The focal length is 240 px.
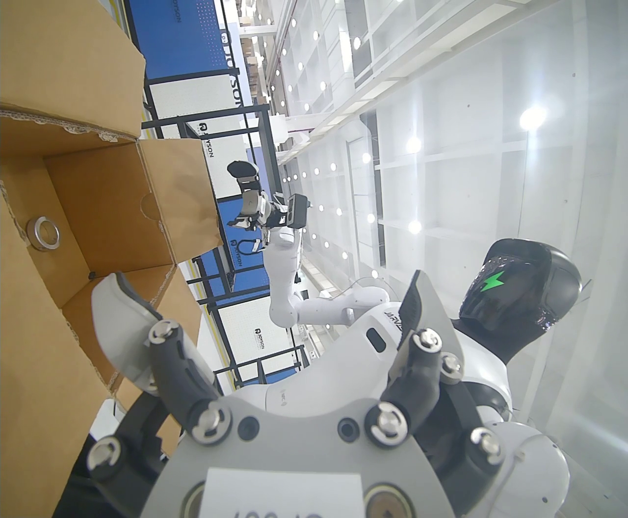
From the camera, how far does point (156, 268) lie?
0.439 meters

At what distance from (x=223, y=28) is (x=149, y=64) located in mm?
901

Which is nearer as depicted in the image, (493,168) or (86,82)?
(86,82)

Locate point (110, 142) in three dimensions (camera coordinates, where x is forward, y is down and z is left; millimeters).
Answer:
(335, -181, 284)

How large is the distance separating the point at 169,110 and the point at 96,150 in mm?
2964

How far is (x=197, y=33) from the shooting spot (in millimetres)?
2364

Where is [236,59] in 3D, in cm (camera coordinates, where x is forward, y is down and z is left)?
(265.1, -241.0, 74.8)

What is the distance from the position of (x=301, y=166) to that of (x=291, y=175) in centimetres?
44.2

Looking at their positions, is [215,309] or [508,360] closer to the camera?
[508,360]

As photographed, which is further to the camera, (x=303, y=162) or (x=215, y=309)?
(x=303, y=162)

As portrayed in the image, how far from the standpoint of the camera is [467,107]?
2.787 meters

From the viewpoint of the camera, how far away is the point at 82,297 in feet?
1.171

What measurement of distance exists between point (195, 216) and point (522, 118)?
340.9 cm

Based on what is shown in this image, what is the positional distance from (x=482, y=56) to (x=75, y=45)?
3.860 meters

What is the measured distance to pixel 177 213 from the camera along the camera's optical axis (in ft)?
1.487

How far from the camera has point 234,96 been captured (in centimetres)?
271.2

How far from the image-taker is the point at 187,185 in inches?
18.12

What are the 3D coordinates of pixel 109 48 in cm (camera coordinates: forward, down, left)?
(23.2, -23.7, 21.1)

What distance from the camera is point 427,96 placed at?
3.260 meters

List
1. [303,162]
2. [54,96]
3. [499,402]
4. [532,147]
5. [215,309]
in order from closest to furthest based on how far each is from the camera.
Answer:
[54,96] < [499,402] < [532,147] < [215,309] < [303,162]

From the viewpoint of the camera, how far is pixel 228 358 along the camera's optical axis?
3.714 metres

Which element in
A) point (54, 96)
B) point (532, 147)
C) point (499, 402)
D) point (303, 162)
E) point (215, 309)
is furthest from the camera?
point (303, 162)

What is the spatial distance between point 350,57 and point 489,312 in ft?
18.946
